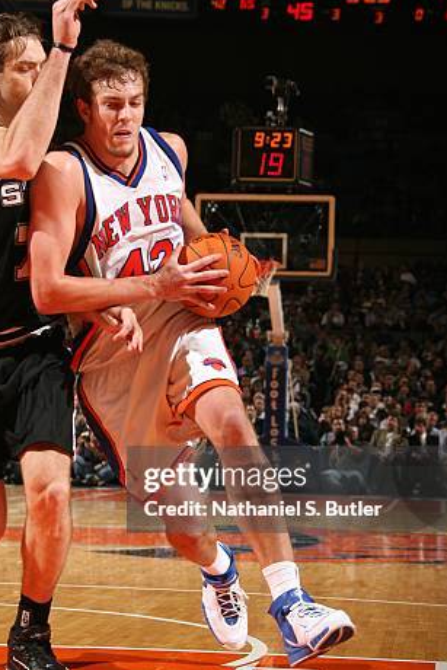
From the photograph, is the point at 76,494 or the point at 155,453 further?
the point at 76,494

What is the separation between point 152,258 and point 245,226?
34.0 feet

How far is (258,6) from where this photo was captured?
67.0 feet

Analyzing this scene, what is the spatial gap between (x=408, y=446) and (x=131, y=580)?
7301mm

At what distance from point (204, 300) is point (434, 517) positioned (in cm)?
915

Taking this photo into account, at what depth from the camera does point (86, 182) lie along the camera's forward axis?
4563 mm

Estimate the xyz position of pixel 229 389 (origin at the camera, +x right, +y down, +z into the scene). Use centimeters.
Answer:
(2, 19, 443)

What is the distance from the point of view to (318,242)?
14.7 metres

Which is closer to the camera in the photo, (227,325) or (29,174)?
(29,174)

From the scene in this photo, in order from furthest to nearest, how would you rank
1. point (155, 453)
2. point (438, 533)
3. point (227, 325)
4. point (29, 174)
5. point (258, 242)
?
1. point (227, 325)
2. point (258, 242)
3. point (438, 533)
4. point (155, 453)
5. point (29, 174)

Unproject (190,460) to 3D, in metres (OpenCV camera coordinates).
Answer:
(-0.13, 0.50, 5.21)

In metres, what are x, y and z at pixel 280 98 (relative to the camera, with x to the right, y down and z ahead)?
(0.64, -2.67, 14.72)

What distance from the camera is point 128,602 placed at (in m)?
7.02

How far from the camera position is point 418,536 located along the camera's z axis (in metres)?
11.4

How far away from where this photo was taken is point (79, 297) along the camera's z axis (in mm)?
4312

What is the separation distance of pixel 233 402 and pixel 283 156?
32.2ft

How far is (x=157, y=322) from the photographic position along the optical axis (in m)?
4.70

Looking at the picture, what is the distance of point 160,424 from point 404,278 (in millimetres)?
16130

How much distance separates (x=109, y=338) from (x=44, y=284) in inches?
18.1

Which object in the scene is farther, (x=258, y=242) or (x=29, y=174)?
(x=258, y=242)

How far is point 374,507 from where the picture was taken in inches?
546

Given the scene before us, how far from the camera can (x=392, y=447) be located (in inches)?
574

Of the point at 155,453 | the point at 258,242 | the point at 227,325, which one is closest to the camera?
the point at 155,453
